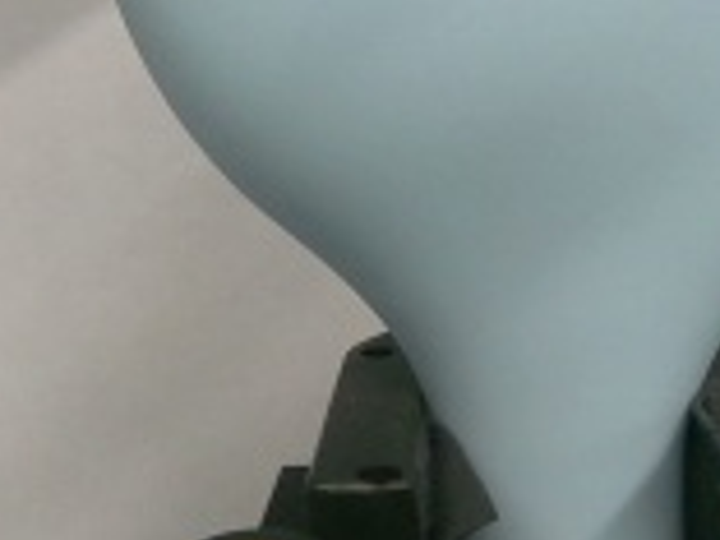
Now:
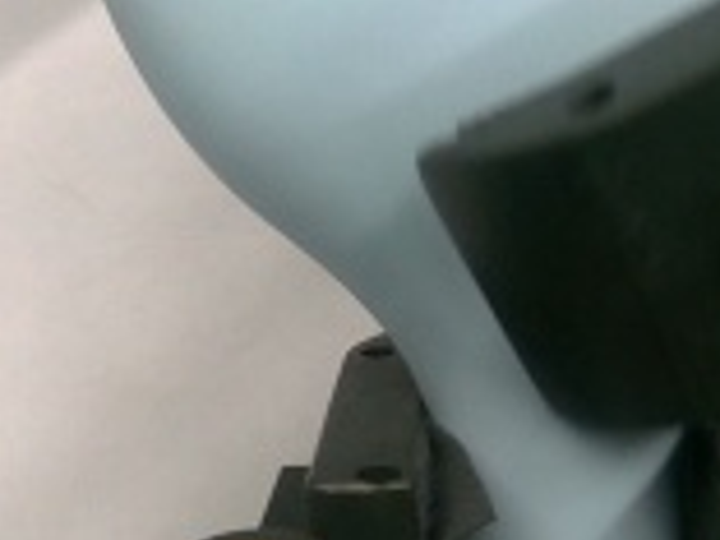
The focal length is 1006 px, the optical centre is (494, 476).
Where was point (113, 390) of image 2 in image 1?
[164, 354]
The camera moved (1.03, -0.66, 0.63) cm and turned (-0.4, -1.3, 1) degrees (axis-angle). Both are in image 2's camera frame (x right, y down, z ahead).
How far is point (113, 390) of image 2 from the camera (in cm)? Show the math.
Same point in image 1: (164, 354)
Lens distortion: small
With the camera's turn undone = (164, 354) rotated by (0.4, 1.3, -1) degrees = (187, 353)
Disparity in x = 187 − 113 = 74 px
Pixels from centre = 187 − 494 = -307 px
Depth = (focal length × move right − pixels from centre × move ahead) / disparity = (1006 × 1.03 − (-307) × 0.63) / 74 = (1036.18 − (-193.41)) / 74 = 1229.59 / 74 = 16.6 cm
